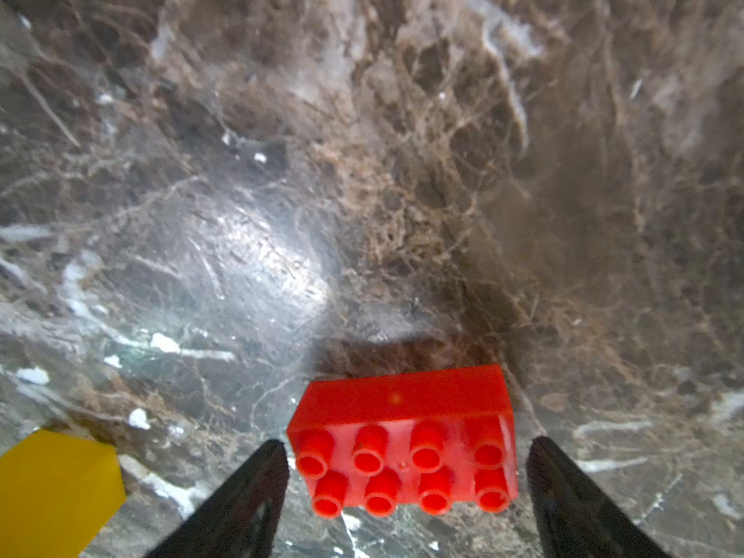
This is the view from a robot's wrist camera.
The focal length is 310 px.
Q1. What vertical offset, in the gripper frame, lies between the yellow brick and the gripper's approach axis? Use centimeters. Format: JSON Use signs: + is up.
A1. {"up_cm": -2.5}

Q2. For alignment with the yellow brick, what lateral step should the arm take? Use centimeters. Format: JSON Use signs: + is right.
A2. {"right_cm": -12.7}

